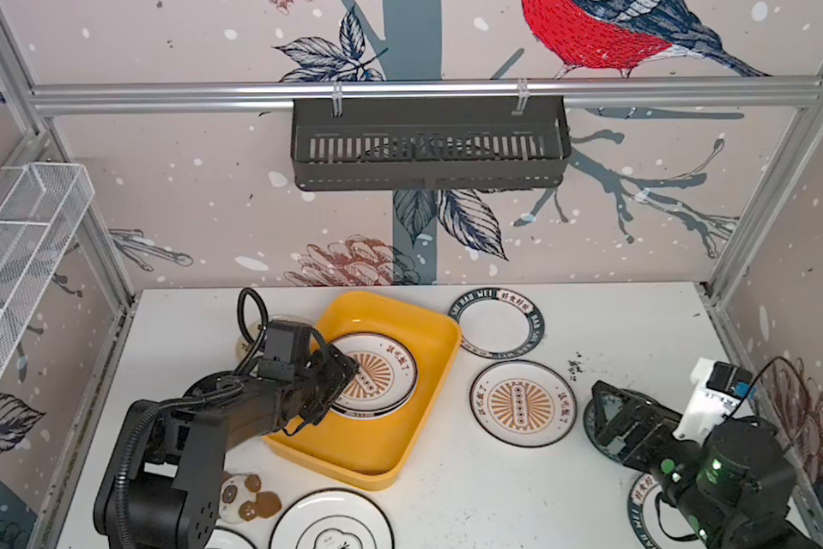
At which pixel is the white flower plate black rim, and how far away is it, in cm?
(331, 548), 89.3 cm
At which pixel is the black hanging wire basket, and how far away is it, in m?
(435, 143), 1.064 m
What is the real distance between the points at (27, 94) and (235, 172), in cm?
31.9
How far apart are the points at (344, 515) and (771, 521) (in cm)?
55.9
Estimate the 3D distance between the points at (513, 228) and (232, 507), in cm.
70.1
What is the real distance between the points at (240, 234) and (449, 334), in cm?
43.1
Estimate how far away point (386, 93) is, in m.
0.93
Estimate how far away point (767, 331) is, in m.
1.11
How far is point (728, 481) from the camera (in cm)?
54.3
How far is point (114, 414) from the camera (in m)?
1.06
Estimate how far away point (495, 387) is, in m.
1.07
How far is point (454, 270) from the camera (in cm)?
124.4
